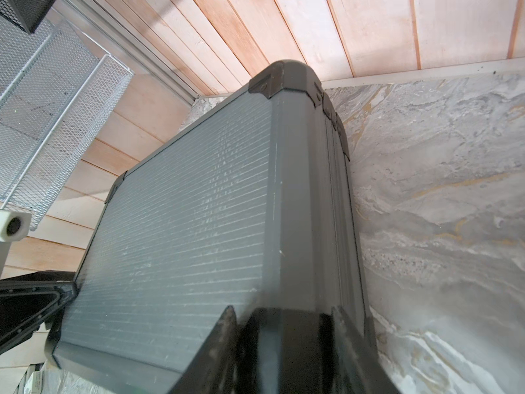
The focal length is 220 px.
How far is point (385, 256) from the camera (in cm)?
16.3
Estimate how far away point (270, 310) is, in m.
0.08
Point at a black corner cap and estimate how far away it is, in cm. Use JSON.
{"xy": [286, 74], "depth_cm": 14.9}
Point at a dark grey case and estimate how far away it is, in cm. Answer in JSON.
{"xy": [225, 225], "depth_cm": 12.7}
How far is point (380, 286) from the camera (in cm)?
15.7
